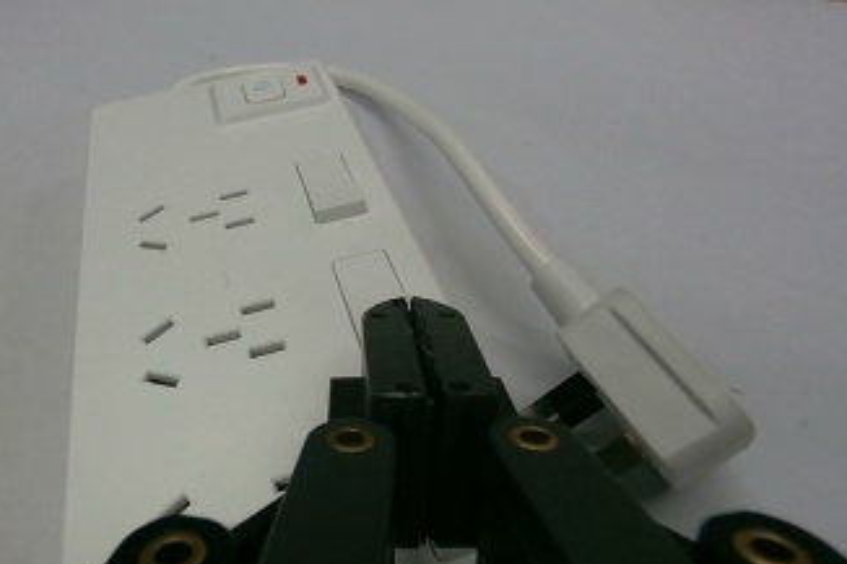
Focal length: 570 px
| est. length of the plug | 4 cm |
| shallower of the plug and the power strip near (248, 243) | the plug |
